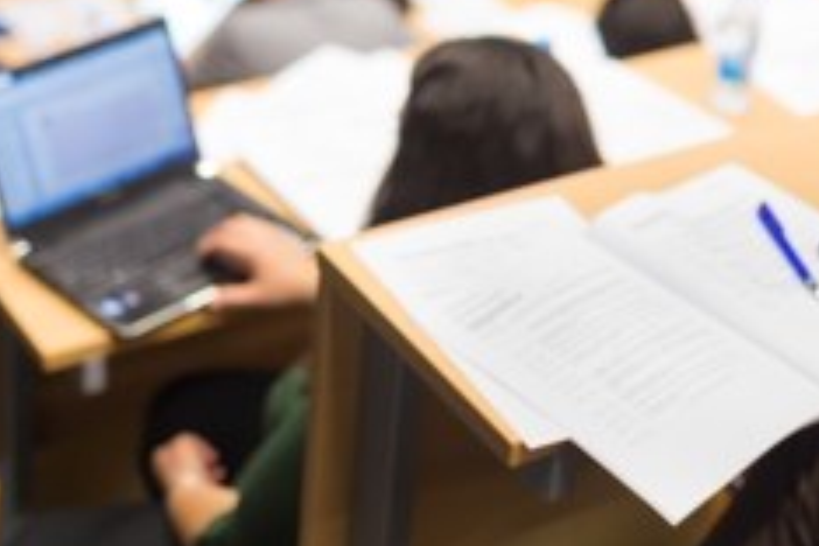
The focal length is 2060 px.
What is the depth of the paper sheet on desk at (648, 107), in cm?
278.6
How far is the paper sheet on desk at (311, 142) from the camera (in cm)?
290.4
